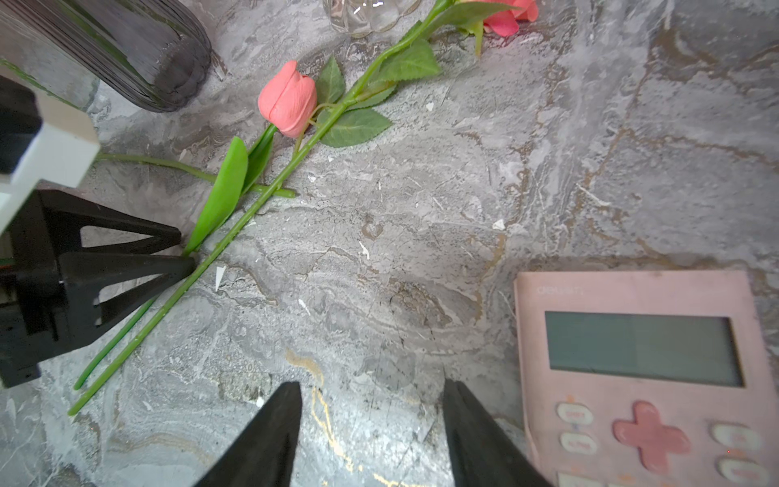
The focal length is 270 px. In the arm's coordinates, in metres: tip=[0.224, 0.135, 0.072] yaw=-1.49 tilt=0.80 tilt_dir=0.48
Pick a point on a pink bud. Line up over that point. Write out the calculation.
Pink bud: pixel (288, 99)
Where the gripper would land: (418, 365)
Offset right in the picture ≈ -0.079 m
Offset up in the picture ≈ 0.161 m
Picture right, in the arm's axes = (cos(yaw), sin(yaw)) = (cos(-1.49), sin(-1.49)) = (0.081, -0.997)
Picture up, in the arm's axes = (-sin(yaw), cos(yaw)) = (0.997, 0.081)
Move = offset right · picture right + offset up · picture up = -0.079 · (0.081, -0.997) + 0.161 · (0.997, 0.081) = (0.154, 0.092) m
New position = tip + move = (0.224, 0.135) + (0.154, 0.092) = (0.378, 0.227) m
Distance to move = √(0.154² + 0.092²) = 0.179 m
Lined up already (within 0.02 m)? 0.179 ≥ 0.02, so no
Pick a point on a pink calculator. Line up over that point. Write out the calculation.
Pink calculator: pixel (645, 378)
Where the gripper would land: (418, 365)
Offset right in the picture ≈ 0.096 m
Offset up in the picture ≈ 0.003 m
Picture right, in the arm's axes = (cos(yaw), sin(yaw)) = (cos(-1.49), sin(-1.49)) = (0.081, -0.997)
Picture up, in the arm's axes = (-sin(yaw), cos(yaw)) = (0.997, 0.081)
Move = offset right · picture right + offset up · picture up = 0.096 · (0.081, -0.997) + 0.003 · (0.997, 0.081) = (0.011, -0.095) m
New position = tip + move = (0.224, 0.135) + (0.011, -0.095) = (0.235, 0.040) m
Distance to move = √(0.011² + (-0.095)²) = 0.096 m
Lined up already (within 0.02 m)? 0.096 ≥ 0.02, so no
